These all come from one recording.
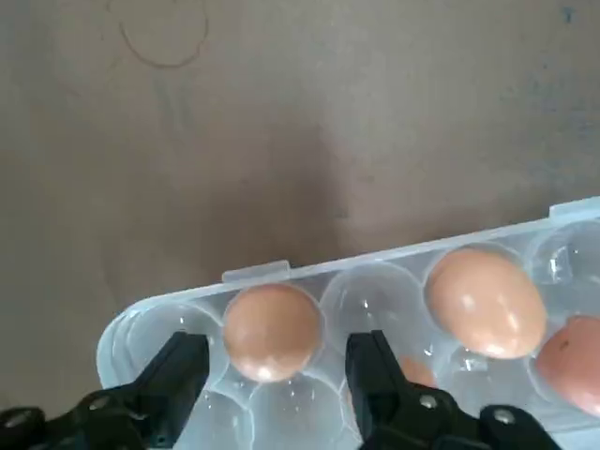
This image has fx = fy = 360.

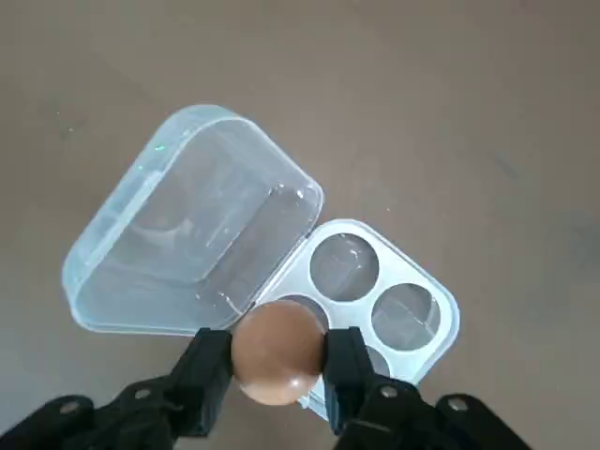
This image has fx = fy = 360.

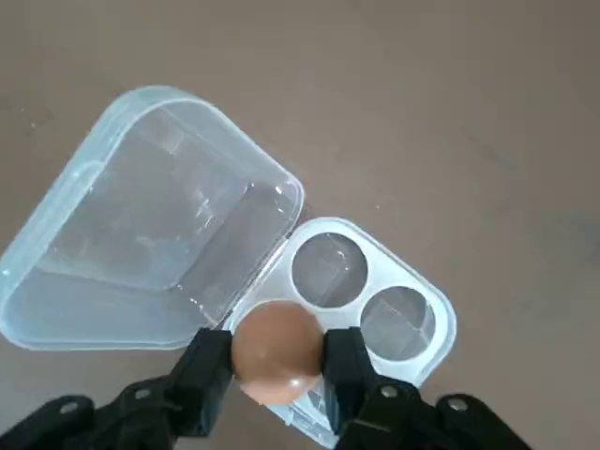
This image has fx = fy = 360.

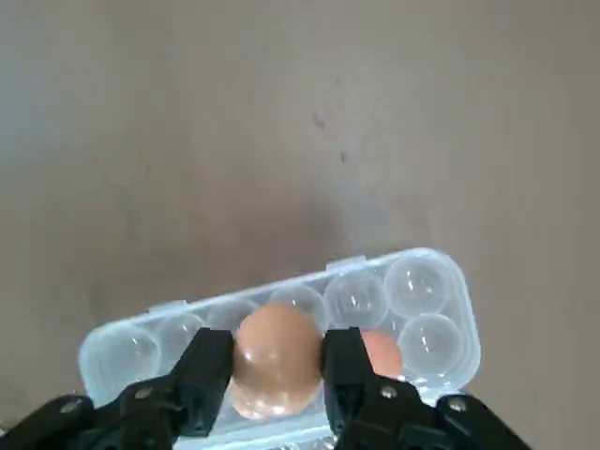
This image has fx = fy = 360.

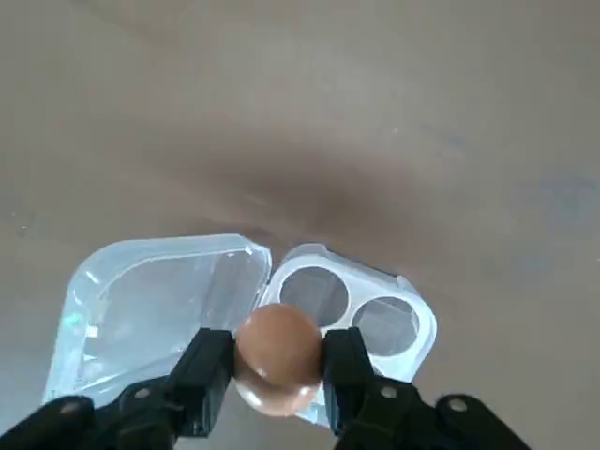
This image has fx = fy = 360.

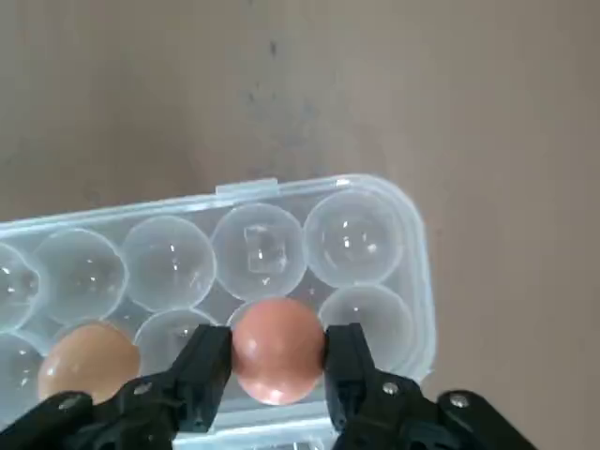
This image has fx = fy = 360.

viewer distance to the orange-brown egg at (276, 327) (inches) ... 5.1
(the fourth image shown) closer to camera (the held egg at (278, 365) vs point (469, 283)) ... held egg at (278, 365)
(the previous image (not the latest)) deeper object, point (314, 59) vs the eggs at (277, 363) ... point (314, 59)
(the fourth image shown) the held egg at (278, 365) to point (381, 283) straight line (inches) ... 6.8
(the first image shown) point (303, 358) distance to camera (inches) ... 6.1
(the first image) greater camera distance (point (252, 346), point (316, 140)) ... point (316, 140)
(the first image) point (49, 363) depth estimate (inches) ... 8.1
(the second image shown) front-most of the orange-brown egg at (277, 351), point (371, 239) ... orange-brown egg at (277, 351)
